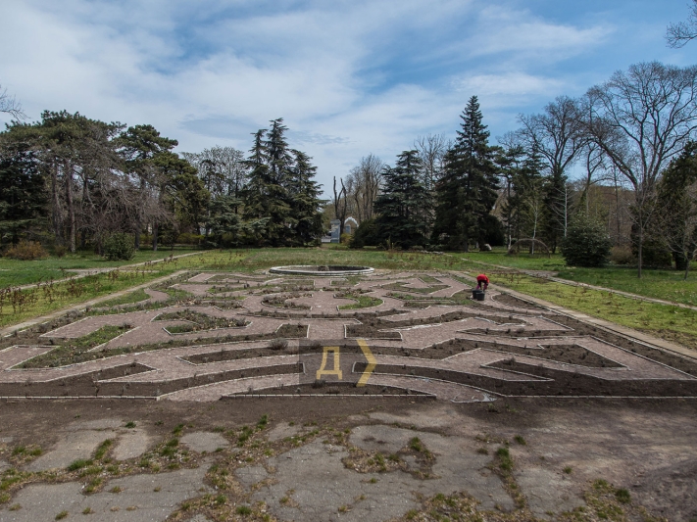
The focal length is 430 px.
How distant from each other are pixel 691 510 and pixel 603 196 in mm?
47595

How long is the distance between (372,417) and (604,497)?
1.95 metres

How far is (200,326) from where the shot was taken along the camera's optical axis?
797cm

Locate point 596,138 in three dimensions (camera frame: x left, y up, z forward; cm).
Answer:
(-1567, 775, 2768)

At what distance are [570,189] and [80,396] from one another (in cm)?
3619

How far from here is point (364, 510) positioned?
272 cm

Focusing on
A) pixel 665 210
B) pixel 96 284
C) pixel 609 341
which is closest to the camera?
pixel 609 341

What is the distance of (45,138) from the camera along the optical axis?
1040 inches

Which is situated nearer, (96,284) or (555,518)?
(555,518)

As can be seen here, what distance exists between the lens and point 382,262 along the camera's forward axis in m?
22.6

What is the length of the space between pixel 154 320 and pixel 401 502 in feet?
23.2

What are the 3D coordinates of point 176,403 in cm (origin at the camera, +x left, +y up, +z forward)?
(182, -151, 453)

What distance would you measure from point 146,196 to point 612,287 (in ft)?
88.0

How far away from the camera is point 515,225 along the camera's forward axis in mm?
38246

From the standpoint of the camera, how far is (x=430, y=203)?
39069 mm

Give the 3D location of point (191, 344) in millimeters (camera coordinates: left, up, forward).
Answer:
(2504, -1329, 6812)

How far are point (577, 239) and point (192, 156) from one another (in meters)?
37.3

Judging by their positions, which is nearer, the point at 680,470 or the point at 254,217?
the point at 680,470

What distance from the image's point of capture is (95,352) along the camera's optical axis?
247 inches

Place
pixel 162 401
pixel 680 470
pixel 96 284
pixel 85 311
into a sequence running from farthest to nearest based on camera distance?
pixel 96 284 > pixel 85 311 > pixel 162 401 > pixel 680 470

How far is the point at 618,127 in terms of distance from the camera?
27121 mm

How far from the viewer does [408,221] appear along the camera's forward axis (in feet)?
123

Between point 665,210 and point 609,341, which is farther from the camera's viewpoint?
point 665,210
